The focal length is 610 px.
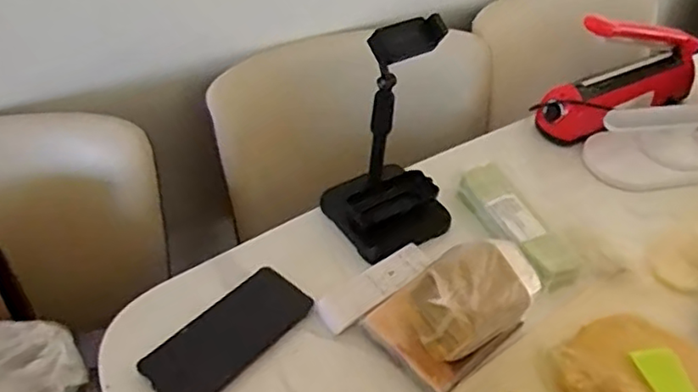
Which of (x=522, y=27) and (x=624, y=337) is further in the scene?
(x=522, y=27)

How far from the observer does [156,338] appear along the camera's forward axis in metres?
0.596

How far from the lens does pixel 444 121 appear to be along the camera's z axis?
0.946m

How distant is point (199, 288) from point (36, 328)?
15.4cm

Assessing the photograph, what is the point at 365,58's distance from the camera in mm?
866

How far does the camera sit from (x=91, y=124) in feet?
2.342

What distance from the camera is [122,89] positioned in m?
0.808

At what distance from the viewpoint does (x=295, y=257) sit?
68.9 cm

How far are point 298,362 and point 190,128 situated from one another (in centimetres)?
42.5

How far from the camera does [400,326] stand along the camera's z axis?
0.608 meters

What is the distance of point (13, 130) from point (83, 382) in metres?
0.288

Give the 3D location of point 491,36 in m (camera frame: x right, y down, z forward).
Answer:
(0.246, -0.276, 1.011)

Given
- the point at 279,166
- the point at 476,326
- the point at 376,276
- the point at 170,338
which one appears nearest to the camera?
the point at 476,326

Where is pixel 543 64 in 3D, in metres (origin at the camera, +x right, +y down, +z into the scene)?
(0.365, -0.248, 1.097)

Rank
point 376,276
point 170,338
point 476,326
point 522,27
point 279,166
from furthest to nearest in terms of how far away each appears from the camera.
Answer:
point 522,27
point 279,166
point 376,276
point 170,338
point 476,326

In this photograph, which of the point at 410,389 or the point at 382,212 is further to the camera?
the point at 382,212

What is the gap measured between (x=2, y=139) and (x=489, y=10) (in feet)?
2.420

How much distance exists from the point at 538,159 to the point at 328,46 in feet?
1.137

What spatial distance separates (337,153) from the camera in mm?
899

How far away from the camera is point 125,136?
0.728 meters

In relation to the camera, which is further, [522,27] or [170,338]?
[522,27]

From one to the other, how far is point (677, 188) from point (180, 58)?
2.296 ft

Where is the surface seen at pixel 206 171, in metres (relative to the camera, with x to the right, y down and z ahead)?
(-0.215, -0.040, 0.945)
